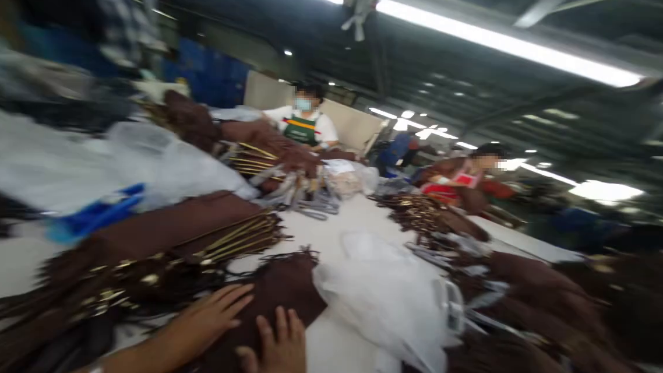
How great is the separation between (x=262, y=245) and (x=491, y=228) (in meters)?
1.62

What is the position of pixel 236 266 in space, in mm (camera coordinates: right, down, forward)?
(-248, 278, 457)

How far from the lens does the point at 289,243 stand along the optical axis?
1.912 ft

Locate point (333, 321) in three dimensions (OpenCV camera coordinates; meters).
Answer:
(0.005, 0.402, 0.381)

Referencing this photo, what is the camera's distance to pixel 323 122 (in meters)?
1.67

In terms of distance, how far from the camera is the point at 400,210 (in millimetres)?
1067

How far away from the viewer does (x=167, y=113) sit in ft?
2.65

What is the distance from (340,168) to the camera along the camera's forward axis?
1.02m

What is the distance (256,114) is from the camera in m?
1.50

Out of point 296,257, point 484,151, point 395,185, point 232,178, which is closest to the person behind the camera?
point 296,257

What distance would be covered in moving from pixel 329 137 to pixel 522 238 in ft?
6.28

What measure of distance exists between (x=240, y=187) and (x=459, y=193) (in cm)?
173.2

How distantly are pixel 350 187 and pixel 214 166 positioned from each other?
66.4 cm

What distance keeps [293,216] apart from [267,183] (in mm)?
202

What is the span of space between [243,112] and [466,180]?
74.89 inches

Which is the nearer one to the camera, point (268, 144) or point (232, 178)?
point (232, 178)

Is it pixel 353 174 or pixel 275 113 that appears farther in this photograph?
pixel 275 113

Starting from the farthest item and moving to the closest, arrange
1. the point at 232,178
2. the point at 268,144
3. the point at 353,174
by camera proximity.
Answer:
the point at 353,174 → the point at 268,144 → the point at 232,178

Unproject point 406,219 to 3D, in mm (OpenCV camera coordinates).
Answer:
(421, 246, 1009)

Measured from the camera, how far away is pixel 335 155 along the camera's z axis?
137.6cm

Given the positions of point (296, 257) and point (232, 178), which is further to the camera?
point (232, 178)

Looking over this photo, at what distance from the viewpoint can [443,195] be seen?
63.65 inches

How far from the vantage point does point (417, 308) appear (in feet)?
1.30
